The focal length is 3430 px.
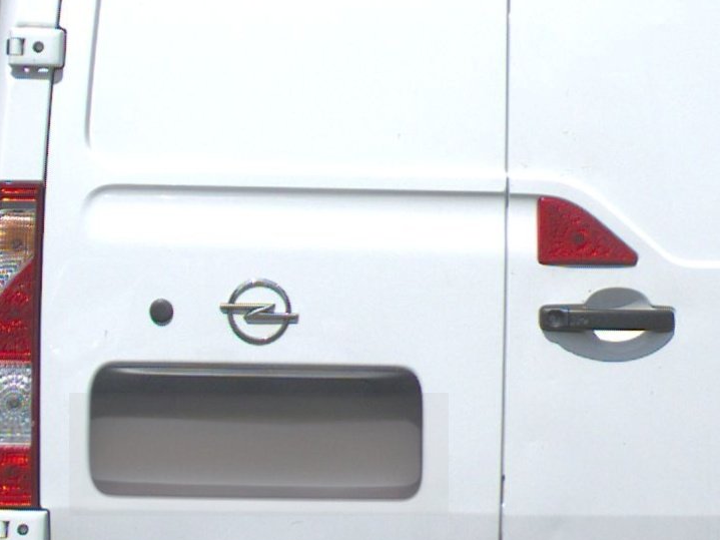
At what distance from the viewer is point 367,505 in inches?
247

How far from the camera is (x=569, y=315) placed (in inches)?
247

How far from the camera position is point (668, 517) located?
632 cm

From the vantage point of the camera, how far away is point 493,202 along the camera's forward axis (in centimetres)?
625

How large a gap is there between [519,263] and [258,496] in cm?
65

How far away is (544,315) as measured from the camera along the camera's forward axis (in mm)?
6282

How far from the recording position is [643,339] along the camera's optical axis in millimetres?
6275

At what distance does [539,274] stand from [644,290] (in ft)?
0.69

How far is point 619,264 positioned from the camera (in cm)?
631

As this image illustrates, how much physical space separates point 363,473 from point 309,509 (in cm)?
12

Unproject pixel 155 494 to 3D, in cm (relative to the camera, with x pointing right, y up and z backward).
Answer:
(-37, -41, -633)

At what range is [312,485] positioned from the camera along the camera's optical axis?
6327 mm

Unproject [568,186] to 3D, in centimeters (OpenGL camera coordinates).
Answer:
(38, 15, -626)

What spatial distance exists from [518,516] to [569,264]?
0.47 meters

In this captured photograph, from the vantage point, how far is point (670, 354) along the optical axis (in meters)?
6.27

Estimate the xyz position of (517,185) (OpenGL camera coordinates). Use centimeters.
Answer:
(29, 15, -628)
